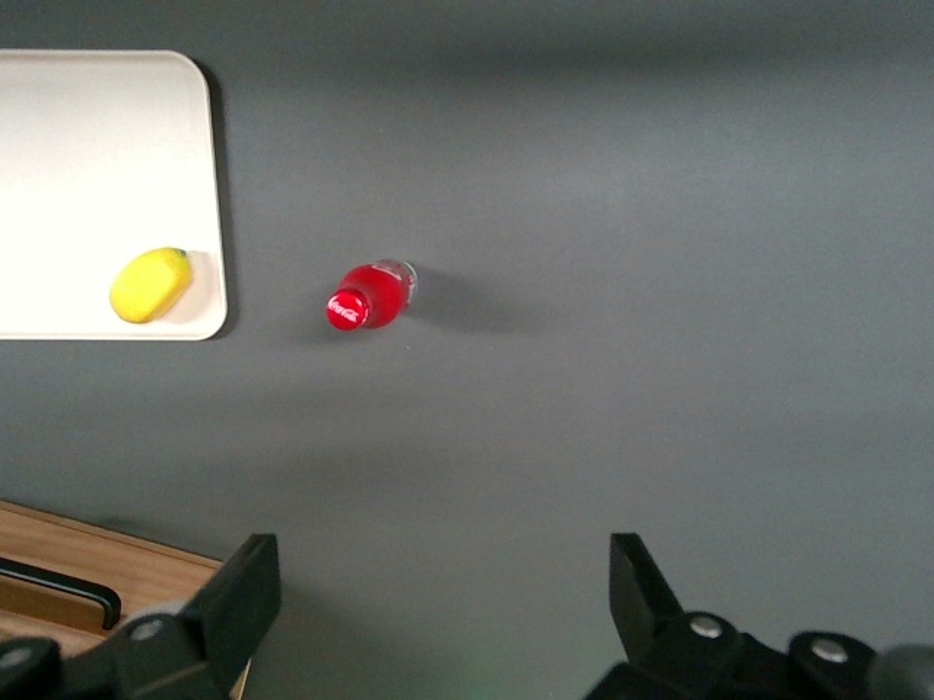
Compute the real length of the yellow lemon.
3.3in
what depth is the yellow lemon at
20.1in
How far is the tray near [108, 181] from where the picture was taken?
21.0in
